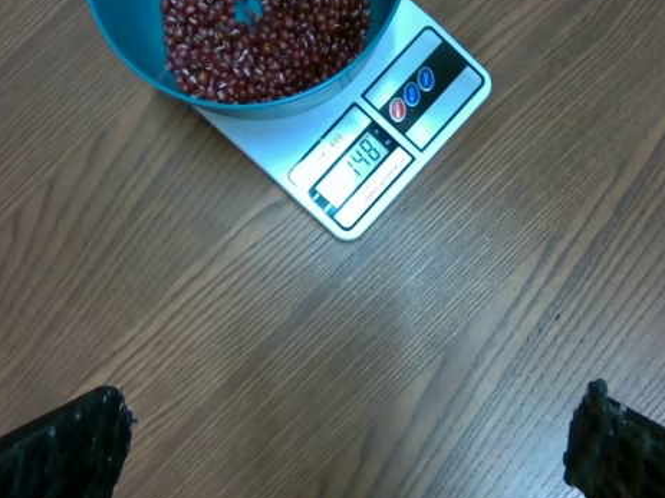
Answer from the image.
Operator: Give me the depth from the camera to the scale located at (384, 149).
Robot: Roughly 31.1cm
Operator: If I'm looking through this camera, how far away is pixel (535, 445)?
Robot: Roughly 30.6cm
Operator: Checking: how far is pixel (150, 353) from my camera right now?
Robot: Roughly 32.7cm
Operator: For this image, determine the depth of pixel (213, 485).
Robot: Roughly 31.7cm
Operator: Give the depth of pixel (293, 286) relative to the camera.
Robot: Roughly 32.4cm
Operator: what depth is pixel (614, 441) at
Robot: Roughly 7.8cm
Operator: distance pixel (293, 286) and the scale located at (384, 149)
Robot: Roughly 11.1cm
